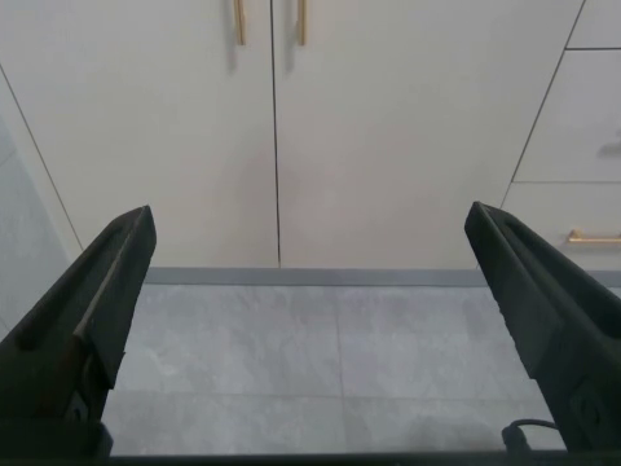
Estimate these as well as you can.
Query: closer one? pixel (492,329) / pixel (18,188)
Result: pixel (18,188)
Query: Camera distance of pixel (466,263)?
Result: 94.4 centimeters
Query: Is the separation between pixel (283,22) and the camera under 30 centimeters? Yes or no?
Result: no
